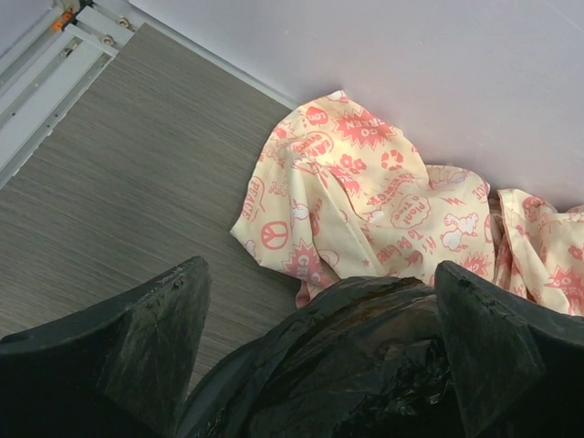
(1) Along the gripper's pointing direction, would the cream-and-pink cloth @ (334, 150) lie beyond a 20 cm advance?
Solution: yes
(2) Operator question: is the cream-and-pink cloth @ (334, 150) to the gripper's left in this view?
Solution: no
